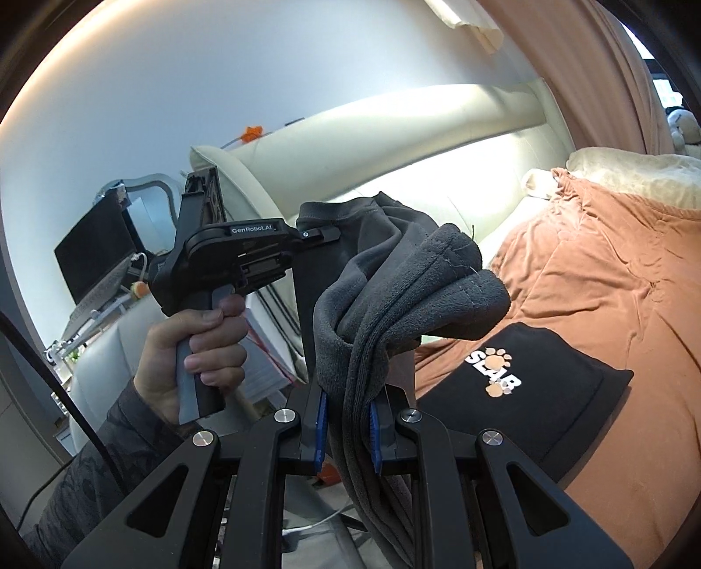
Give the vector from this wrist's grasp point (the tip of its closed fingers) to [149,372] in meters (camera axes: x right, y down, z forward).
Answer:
(-0.152, 0.017, 0.039)

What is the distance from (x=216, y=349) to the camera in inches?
7.08

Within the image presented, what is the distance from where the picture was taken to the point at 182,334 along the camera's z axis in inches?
6.78

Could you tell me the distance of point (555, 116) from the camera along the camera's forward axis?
0.818 m

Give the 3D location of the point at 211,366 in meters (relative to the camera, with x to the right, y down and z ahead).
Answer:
(-0.095, 0.045, 0.175)

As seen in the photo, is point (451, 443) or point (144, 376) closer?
point (451, 443)

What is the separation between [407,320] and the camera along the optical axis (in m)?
0.090

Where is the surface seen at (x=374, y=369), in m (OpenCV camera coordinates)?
(0.008, 0.023, 0.092)

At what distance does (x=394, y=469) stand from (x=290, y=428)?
33mm

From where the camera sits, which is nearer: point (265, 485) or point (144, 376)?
point (265, 485)

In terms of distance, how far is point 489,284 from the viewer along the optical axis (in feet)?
0.307

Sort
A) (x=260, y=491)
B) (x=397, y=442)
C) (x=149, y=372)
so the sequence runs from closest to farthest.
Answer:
(x=260, y=491) < (x=397, y=442) < (x=149, y=372)

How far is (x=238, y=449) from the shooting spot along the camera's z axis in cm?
7.0

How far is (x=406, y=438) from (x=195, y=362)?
153 millimetres

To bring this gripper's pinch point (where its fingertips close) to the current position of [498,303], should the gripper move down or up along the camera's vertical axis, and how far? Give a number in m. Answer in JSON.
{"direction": "up", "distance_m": 0.036}

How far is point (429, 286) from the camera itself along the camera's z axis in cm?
9.0

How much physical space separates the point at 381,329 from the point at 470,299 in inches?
1.24

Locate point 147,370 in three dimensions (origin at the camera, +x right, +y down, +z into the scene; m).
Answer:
(-0.152, 0.052, 0.169)

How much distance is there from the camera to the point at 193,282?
0.176 metres

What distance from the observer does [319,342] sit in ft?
0.337

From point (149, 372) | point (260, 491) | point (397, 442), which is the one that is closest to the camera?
point (260, 491)

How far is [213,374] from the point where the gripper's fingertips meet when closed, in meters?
0.108

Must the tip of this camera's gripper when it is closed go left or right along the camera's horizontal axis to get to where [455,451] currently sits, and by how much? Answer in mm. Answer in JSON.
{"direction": "right", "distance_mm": 29}

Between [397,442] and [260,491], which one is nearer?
[260,491]

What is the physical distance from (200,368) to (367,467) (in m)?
0.134

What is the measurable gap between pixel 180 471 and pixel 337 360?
0.208 ft
